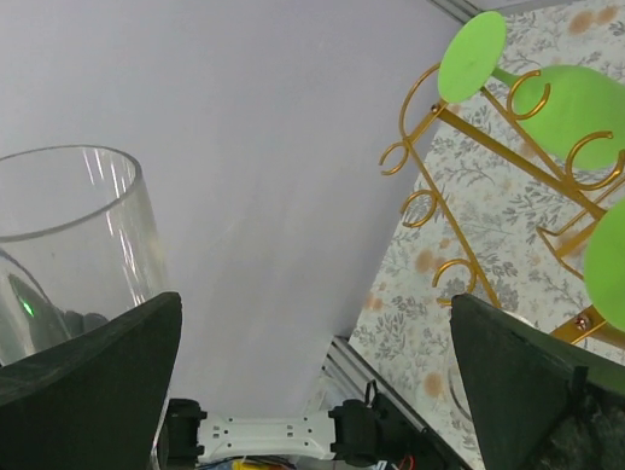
Of the surface at 11,452 and the rack at 507,152, nearest the camera position is the surface at 11,452.
The additional distance from the camera to the surface at 221,373, beyond the surface at 529,399, is 87.6 cm.
The straight-line distance between the surface at 6,103 and the rack at 507,152 is 70.2 cm.
